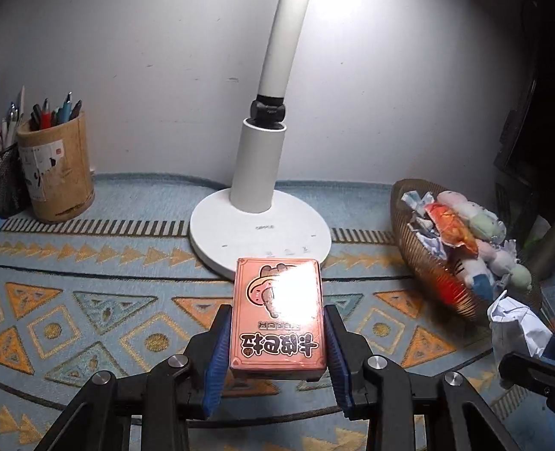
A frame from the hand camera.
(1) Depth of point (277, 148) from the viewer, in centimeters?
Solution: 26.9 cm
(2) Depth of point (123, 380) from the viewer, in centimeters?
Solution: 6.7 cm
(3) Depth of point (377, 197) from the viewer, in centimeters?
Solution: 41.7 cm
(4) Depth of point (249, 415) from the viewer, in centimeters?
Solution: 14.8 cm
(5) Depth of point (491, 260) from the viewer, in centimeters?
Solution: 25.2 cm
